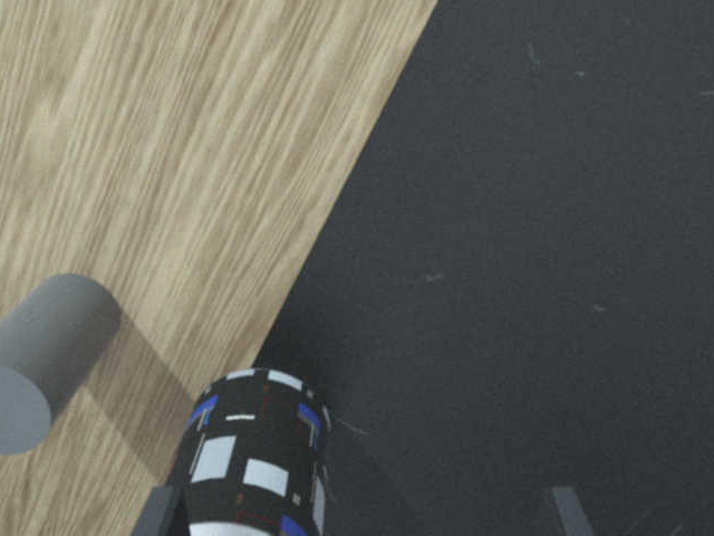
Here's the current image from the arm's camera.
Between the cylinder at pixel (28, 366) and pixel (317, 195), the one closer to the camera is the cylinder at pixel (28, 366).
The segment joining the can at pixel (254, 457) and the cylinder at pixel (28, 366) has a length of 0.095 metres.
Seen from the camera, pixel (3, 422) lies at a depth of 0.248 metres.
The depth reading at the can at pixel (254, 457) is 0.265 metres.
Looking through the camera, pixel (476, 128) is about 0.277 metres away.
